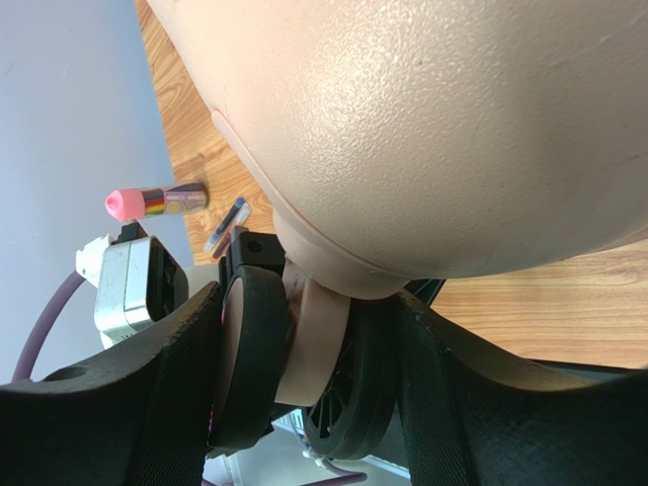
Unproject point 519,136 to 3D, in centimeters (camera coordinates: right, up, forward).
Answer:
(2.8, 1.5, 6.2)

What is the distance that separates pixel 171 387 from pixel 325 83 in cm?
6.5

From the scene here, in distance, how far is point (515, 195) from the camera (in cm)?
6.7

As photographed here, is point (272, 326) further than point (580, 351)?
No

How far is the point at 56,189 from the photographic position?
612mm

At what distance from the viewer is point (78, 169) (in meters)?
0.628

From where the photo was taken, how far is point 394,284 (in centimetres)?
10.7

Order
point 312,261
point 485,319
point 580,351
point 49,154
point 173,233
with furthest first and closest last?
point 173,233 > point 49,154 > point 485,319 > point 580,351 > point 312,261

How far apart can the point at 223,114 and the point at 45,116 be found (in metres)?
0.663

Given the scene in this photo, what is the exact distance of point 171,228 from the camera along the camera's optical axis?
0.700m

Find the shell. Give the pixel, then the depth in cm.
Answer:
[493,122], 6.2 cm

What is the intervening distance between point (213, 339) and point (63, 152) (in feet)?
2.054

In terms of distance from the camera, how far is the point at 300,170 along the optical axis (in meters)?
0.077

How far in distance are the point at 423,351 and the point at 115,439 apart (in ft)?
0.212

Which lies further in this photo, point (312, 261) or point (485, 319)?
point (485, 319)

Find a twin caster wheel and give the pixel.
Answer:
[255, 354]

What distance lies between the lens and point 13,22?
0.580 meters

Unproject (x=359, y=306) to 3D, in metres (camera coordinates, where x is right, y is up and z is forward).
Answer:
(0.010, -0.018, 0.123)

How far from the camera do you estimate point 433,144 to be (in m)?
0.066
